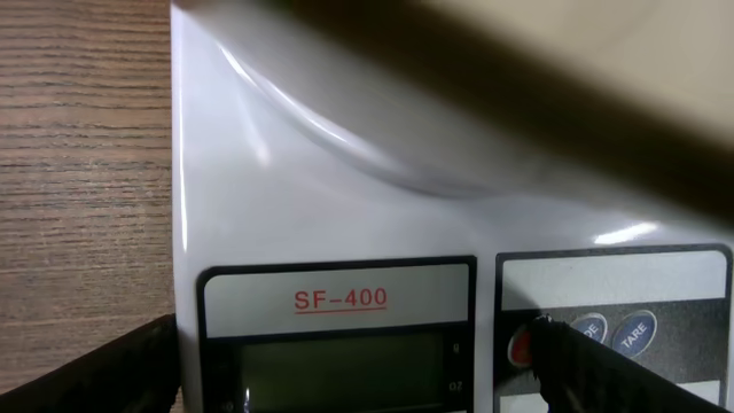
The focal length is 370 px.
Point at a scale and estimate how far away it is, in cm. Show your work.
Position in the image: (358, 251)
Endpoints: (173, 207), (671, 207)
Apparent size = 671 - 173 = 498 px
Real size ~ 12.8 cm
Depth = focal length * real size / apparent size = 370 * 12.8 / 498 = 9.5 cm
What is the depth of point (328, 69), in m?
0.088
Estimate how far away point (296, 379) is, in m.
0.090
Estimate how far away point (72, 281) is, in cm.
10.4
